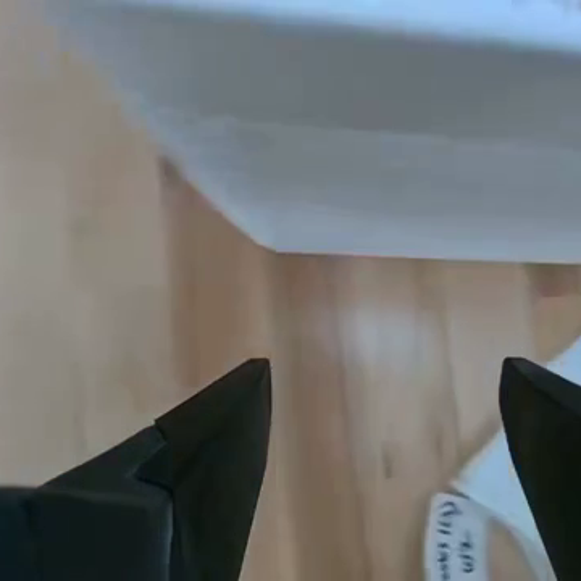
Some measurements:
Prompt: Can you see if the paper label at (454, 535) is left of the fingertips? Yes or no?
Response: No

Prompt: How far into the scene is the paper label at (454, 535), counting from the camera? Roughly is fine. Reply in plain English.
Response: I'd estimate 25 centimetres.

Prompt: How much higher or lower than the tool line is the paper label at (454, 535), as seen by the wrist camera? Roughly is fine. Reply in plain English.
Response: Roughly 14 centimetres down.

